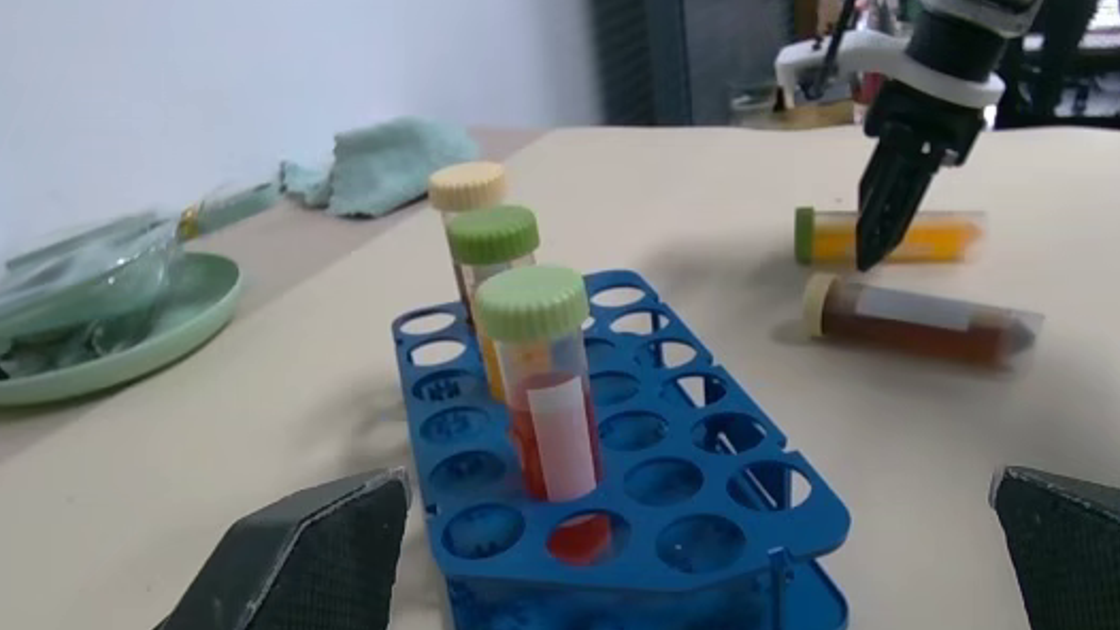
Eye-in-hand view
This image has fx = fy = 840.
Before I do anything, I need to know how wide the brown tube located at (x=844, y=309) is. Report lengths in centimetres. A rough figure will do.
3
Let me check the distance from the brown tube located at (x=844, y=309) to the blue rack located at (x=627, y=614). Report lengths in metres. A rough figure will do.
0.22
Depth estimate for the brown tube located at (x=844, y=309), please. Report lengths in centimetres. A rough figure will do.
44
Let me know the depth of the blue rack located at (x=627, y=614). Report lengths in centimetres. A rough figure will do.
29
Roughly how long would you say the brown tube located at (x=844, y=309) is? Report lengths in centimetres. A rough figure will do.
11
